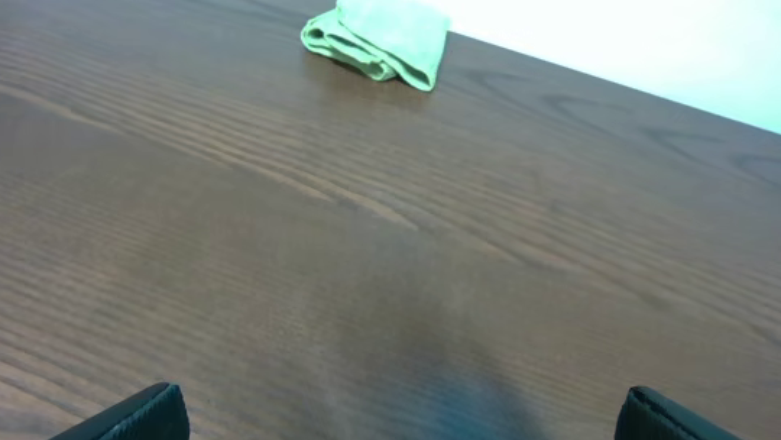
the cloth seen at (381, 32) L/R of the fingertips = left
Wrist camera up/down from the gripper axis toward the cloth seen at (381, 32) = up
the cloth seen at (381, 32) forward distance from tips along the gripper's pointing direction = 0.41 metres
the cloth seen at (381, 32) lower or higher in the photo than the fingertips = higher
